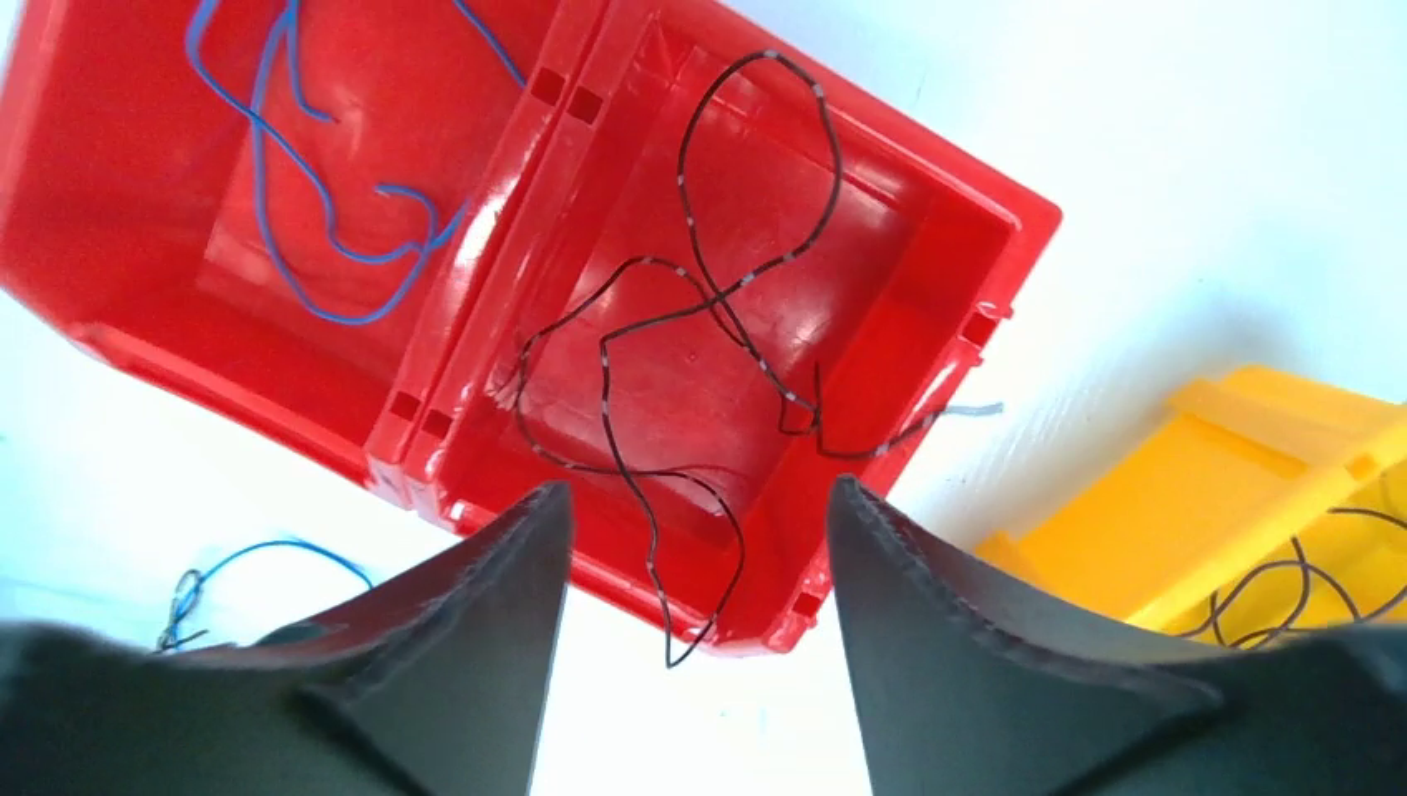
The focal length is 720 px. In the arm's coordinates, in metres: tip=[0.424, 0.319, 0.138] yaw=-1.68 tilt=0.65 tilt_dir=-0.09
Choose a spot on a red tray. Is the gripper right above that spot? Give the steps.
Red tray: at (886, 307)
Spot straight below the gripper: (702, 373)
Gap right in the picture ≈ 0.063 m
Gap up in the picture ≈ 0.025 m
Picture right, in the arm's axes = (cos(yaw), sin(yaw)) = (cos(-1.68), sin(-1.68)) = (-0.109, -0.994)
Picture up, in the arm's axes = (-sin(yaw), cos(yaw)) = (0.994, -0.109)
Move = gap right · picture right + gap up · picture up = 0.063 · (-0.109, -0.994) + 0.025 · (0.994, -0.109) = (0.018, -0.065) m
New position = tip + move = (0.424, 0.319) + (0.018, -0.065) = (0.442, 0.254) m
Length of the move = √(0.018² + (-0.065)²) = 0.067 m
Lined up (within 0.02 m)? 0.067 ≥ 0.02, so no
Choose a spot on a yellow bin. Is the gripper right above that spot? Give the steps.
Yellow bin: at (1276, 448)
Spot straight below the gripper: (702, 373)
Gap right in the picture ≈ 0.172 m
Gap up in the picture ≈ -0.013 m
Picture right, in the arm's axes = (cos(yaw), sin(yaw)) = (cos(-1.68), sin(-1.68)) = (-0.109, -0.994)
Picture up, in the arm's axes = (-sin(yaw), cos(yaw)) = (0.994, -0.109)
Move = gap right · picture right + gap up · picture up = 0.172 · (-0.109, -0.994) + (-0.013) · (0.994, -0.109) = (-0.032, -0.170) m
New position = tip + move = (0.424, 0.319) + (-0.032, -0.170) = (0.392, 0.149) m
Length of the move = √((-0.032)² + (-0.170)²) = 0.173 m
Lined up (within 0.02 m)? 0.173 ≥ 0.02, so no
